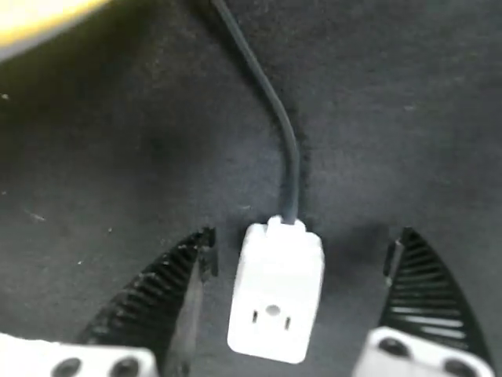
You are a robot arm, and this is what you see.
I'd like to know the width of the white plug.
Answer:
approximately 2.9 cm
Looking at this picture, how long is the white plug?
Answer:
approximately 4.9 cm
